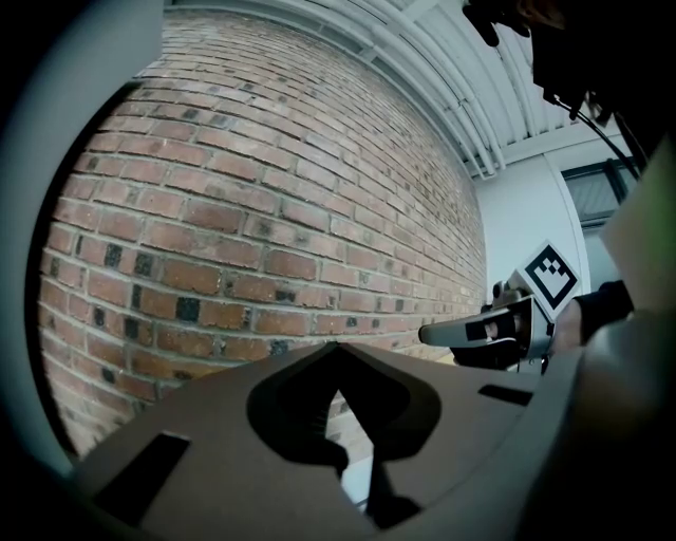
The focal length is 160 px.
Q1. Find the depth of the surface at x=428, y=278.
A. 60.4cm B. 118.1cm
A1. A

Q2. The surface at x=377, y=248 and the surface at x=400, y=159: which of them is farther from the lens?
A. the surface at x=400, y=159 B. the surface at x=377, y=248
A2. A

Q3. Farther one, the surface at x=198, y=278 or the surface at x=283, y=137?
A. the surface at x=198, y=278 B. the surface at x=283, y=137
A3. B

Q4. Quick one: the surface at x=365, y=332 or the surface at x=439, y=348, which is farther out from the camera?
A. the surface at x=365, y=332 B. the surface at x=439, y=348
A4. B

